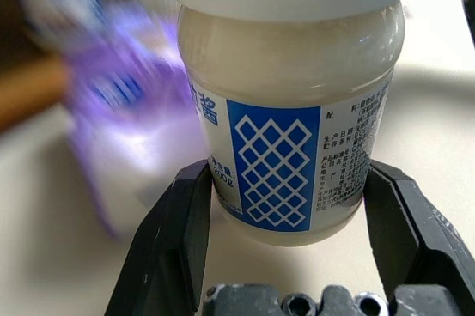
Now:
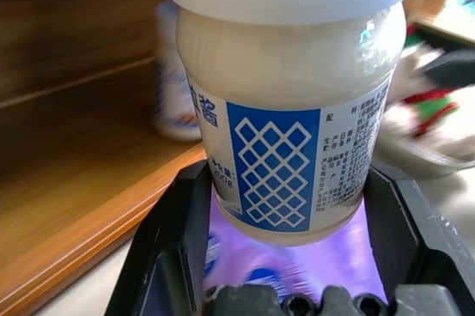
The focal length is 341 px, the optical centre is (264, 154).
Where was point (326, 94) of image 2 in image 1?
moved
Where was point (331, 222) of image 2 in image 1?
on the gripper
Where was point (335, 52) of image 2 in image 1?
moved
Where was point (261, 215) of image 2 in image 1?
on the gripper
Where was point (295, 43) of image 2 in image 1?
moved
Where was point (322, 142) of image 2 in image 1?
moved
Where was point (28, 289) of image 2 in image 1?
out of view
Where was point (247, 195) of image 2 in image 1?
on the gripper
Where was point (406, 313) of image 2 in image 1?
on the gripper
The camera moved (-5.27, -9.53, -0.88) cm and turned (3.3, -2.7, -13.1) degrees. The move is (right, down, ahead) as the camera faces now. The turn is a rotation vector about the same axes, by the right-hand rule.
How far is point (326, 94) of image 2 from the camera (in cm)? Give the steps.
Same point in image 1: it moved, so can't triangulate
Estimated depth ≈ 6.7 cm
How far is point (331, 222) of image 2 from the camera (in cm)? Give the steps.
Same point in image 1: it moves with the camera, so can't triangulate
Estimated depth ≈ 10.0 cm
